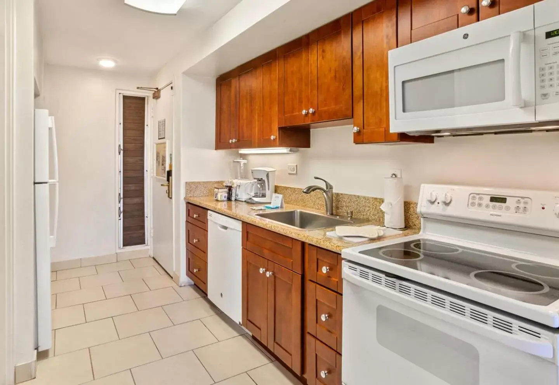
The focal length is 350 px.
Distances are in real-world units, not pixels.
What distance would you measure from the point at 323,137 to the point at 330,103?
22.6 inches

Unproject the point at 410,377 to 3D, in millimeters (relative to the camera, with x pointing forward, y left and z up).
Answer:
(1223, -455, -644)

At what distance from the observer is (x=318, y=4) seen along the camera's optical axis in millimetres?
1846

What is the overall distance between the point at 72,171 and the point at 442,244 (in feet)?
13.1

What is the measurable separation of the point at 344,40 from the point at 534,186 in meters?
1.18

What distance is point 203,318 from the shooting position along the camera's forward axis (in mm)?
2746

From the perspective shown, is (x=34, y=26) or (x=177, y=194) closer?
(x=34, y=26)

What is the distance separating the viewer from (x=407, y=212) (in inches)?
76.8

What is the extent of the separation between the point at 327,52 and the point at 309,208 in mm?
1153

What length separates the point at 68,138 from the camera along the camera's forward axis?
3973 millimetres

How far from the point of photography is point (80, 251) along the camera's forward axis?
13.6ft

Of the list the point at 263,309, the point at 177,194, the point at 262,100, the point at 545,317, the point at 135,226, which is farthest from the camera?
the point at 135,226

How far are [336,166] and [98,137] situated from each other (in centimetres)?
306

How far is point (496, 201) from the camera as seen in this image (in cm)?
145

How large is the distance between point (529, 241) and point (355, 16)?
1.37 m

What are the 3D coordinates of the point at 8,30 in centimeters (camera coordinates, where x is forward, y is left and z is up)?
(186, 144, 86)

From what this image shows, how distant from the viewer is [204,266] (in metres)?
3.01

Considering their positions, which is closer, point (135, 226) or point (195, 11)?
point (195, 11)

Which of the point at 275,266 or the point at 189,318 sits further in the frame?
the point at 189,318

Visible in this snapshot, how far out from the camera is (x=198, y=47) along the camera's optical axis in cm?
294

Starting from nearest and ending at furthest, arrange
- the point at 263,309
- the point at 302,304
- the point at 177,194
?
the point at 302,304 < the point at 263,309 < the point at 177,194

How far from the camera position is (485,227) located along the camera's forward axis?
1.50m

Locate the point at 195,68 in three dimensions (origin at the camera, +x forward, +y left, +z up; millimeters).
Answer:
(3154, 759, 1117)
